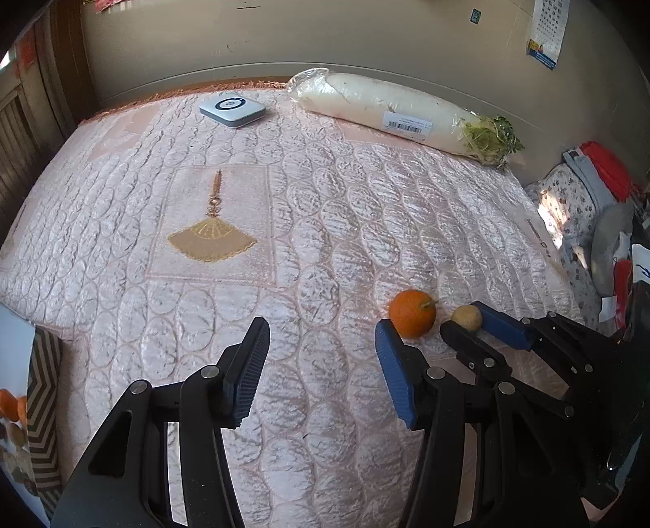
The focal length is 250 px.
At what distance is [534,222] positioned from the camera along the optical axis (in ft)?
0.840

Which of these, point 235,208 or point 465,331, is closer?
point 465,331

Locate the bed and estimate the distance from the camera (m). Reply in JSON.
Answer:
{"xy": [324, 227], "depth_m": 0.205}

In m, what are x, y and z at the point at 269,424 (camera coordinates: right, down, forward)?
(-0.033, 0.096, 0.126)

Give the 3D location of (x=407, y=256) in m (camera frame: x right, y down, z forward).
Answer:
(0.067, -0.006, 0.199)

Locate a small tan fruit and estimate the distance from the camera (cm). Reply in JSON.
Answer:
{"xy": [467, 316], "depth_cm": 15.2}

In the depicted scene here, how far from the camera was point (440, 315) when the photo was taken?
176mm

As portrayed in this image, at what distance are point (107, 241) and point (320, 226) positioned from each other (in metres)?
0.203

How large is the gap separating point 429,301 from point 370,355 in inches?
2.05

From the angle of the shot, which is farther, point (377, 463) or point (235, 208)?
point (235, 208)

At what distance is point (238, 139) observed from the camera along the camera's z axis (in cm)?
25.6

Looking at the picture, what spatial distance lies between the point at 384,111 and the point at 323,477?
1.150 ft

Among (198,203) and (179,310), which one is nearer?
(179,310)

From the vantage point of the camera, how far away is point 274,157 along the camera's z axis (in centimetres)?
24.4

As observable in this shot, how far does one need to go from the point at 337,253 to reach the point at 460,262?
0.113 metres

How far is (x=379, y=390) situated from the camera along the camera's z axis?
0.475ft

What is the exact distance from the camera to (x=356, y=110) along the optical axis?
26.5cm

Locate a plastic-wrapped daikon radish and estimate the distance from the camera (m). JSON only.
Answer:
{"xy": [402, 116], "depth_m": 0.254}

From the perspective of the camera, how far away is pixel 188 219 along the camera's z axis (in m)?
0.192

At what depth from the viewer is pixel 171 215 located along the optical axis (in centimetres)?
19.2
